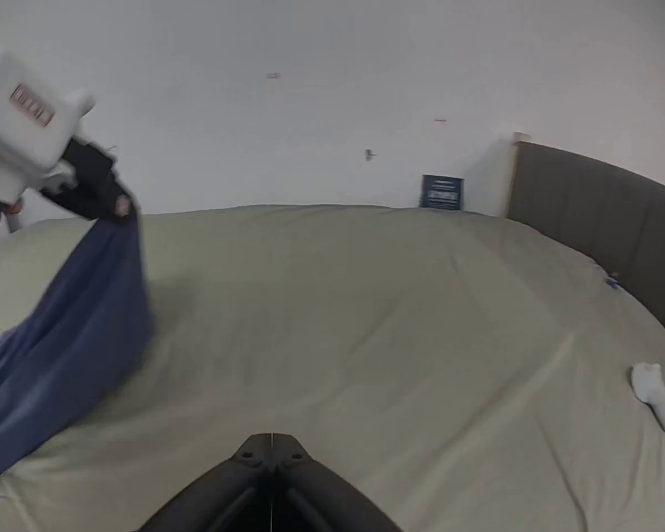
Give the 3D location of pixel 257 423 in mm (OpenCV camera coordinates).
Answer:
(-72, 160, 286)

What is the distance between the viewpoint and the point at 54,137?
0.168m

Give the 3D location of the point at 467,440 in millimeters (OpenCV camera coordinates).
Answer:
(150, 177, 285)

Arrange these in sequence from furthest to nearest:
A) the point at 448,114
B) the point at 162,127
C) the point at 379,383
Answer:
the point at 448,114 → the point at 162,127 → the point at 379,383

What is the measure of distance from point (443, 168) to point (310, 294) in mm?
907

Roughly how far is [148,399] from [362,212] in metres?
0.853

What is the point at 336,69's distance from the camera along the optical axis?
98.3cm

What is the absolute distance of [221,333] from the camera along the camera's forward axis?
0.413 meters

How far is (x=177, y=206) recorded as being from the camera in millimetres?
1102

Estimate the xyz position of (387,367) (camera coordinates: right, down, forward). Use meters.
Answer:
(0.071, 0.124, 0.382)

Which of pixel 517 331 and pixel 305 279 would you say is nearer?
pixel 517 331

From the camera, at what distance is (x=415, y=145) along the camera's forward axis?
1124 mm

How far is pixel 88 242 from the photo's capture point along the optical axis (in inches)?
9.63

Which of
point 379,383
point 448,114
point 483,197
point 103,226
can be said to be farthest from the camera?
point 483,197

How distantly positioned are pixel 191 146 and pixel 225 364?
0.945 meters

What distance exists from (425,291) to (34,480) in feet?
2.046

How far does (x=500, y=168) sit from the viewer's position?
118.7 cm

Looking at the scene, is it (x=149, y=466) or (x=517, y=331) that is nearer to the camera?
(x=149, y=466)

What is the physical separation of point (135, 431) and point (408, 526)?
280 millimetres

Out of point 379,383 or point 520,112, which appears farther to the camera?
point 520,112

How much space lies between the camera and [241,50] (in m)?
0.912

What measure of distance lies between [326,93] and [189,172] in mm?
568

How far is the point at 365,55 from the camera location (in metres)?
0.971
